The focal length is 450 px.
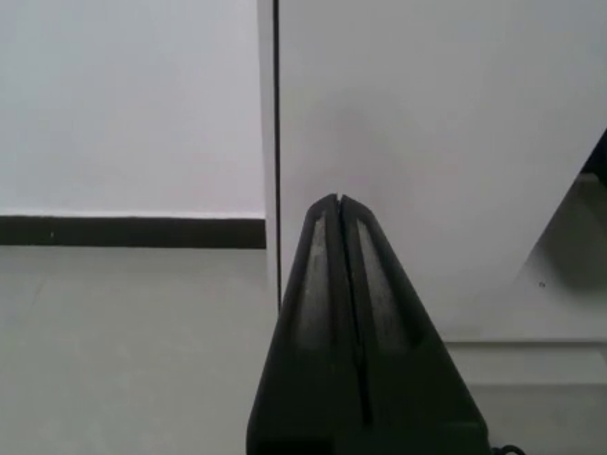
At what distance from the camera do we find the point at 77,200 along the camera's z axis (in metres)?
0.64

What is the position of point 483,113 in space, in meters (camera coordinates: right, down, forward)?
(0.115, -0.073, 0.288)

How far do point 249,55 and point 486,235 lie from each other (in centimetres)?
32.0

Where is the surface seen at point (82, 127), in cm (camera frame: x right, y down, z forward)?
(-27.9, -12.6, 56.4)

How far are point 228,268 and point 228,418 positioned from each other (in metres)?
0.22

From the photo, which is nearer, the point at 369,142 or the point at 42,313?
the point at 369,142

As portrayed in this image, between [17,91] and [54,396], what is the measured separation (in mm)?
377

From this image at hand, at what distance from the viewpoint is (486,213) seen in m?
0.35

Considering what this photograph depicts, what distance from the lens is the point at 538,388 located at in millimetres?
614

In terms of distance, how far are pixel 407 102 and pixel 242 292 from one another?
1.446 feet

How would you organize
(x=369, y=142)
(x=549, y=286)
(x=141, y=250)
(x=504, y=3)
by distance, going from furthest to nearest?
(x=141, y=250)
(x=549, y=286)
(x=369, y=142)
(x=504, y=3)

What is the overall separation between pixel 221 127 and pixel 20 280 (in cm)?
38.4

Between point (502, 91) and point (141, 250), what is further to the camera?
point (141, 250)

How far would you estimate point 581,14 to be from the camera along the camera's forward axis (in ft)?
0.81

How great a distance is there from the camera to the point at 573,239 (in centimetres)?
59.8

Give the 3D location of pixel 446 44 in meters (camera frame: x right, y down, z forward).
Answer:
(0.081, -0.104, 0.256)

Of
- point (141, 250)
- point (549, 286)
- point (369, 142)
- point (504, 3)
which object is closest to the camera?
point (504, 3)

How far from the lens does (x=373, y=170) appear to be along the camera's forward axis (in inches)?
12.50

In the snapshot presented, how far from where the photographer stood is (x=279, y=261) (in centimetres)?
38.4

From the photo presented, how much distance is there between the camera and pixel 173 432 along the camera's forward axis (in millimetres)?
537

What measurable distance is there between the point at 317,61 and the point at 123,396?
49.2cm

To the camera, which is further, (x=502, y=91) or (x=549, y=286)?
(x=549, y=286)

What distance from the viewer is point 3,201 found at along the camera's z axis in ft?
2.09
